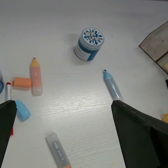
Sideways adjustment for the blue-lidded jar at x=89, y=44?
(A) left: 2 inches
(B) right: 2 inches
B
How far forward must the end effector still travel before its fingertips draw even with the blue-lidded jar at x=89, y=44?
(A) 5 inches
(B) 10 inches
B
